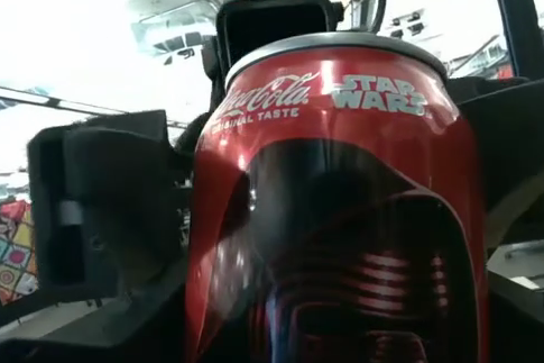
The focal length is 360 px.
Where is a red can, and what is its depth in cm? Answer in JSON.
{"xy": [337, 288], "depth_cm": 6.1}
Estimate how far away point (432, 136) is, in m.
0.067
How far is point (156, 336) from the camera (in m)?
0.068
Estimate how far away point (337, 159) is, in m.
0.063
